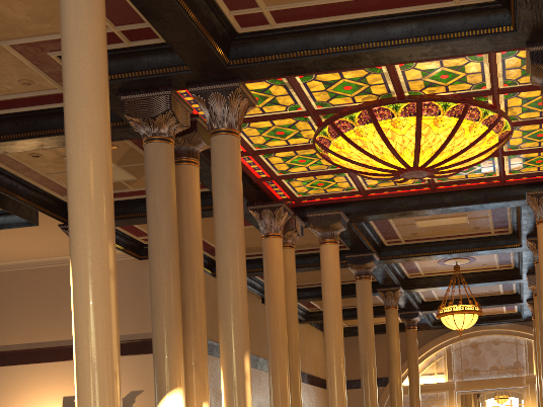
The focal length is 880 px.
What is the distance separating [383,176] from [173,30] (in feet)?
15.4

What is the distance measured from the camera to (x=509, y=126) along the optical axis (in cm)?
1311

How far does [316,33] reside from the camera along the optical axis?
10566mm

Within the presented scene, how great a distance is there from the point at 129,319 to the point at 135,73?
9.92 m

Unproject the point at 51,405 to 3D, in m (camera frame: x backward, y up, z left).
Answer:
(-20.06, -4.44, 4.84)

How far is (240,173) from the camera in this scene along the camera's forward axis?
11.1 m

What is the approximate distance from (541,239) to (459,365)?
16433 millimetres

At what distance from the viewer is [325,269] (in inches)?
640

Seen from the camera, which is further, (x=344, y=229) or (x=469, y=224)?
(x=469, y=224)

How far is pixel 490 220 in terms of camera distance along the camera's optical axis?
18303mm

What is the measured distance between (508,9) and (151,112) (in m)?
4.27

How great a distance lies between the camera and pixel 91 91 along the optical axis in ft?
25.5

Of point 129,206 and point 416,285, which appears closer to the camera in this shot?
point 129,206

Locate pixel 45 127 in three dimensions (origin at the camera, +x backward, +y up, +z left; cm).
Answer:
(-1279, 90, 292)

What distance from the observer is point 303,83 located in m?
11.9

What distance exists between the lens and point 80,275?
7.34m

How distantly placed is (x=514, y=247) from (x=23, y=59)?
1179cm

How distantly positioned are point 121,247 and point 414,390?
11.6 m

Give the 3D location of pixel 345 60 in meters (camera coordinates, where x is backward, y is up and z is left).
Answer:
(-10.64, 1.58, -0.83)

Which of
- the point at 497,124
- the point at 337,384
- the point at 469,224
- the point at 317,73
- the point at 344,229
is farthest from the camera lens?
the point at 469,224

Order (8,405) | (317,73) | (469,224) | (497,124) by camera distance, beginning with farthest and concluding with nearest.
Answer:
(8,405)
(469,224)
(497,124)
(317,73)

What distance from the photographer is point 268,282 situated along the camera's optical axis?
614 inches

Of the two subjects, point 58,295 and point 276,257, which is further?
point 58,295
